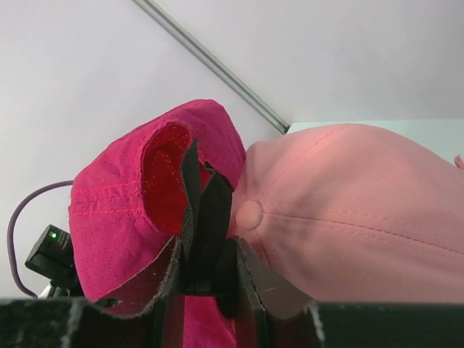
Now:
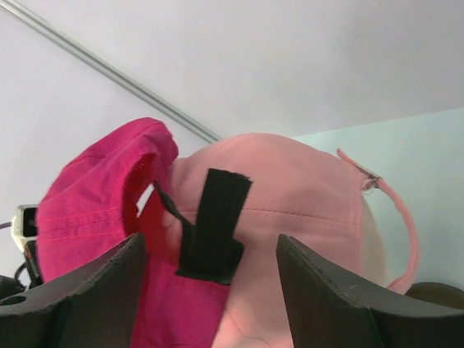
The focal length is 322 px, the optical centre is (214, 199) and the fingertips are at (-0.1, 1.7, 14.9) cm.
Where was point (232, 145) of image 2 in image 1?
[337, 138]
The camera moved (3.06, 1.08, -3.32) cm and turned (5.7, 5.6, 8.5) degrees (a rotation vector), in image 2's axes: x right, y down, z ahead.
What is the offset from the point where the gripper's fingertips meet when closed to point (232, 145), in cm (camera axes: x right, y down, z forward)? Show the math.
Match in image 1: (337, 138)
Lens distortion: small
Corrected for the turn = (337, 138) rotated by (-5.7, -5.6, -8.5) degrees = (293, 158)
Shift in x = 293 - 232 = 61 px
Pixels from centre = 293 - 214 = 79 px
Depth = (focal length * move right - pixels from centre * move ahead) / shift = (322 * 3.06 - 79 * (-3.32)) / 61 = (985.32 - (-262.28)) / 61 = 1247.6 / 61 = 20.5 cm
Right of the camera = (x - centre x) * depth / focal length = (232 - 214) * 20.5 / 322 = 1.1 cm
Down from the camera = (y - centre y) * depth / focal length = (145 - 199) * 20.5 / 322 = -3.4 cm
From the fingertips = (right, down, depth) - fingertips = (1.1, -3.4, 20.5) - (-0.1, 1.7, 14.9) = (1.2, -5.1, 5.6) cm
Between the fingers? no
